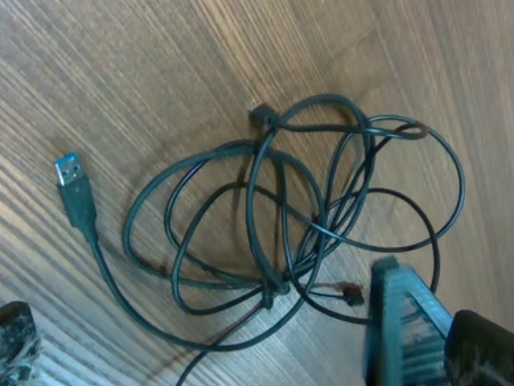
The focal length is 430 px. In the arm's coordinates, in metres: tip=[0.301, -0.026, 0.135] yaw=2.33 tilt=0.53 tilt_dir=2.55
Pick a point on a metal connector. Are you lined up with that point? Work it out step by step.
Metal connector: at (68, 164)
Spot straight below the gripper: (96, 154)
Error right in the picture ≈ -0.014 m
Error up in the picture ≈ -0.002 m
Picture right, in the arm's axes = (cos(yaw), sin(yaw)) = (cos(2.33), sin(2.33)) = (-0.688, 0.725)
Picture up, in the arm's axes = (-sin(yaw), cos(yaw)) = (-0.725, -0.688)
Move = error right · picture right + error up · picture up = -0.014 · (-0.688, 0.725) + (-0.002) · (-0.725, -0.688) = (0.011, -0.009) m
New position = tip + move = (0.301, -0.026) + (0.011, -0.009) = (0.312, -0.035) m
Distance to move = √(0.011² + (-0.009)²) = 0.014 m
Lined up (within 0.02 m)? 0.014 < 0.02, so yes
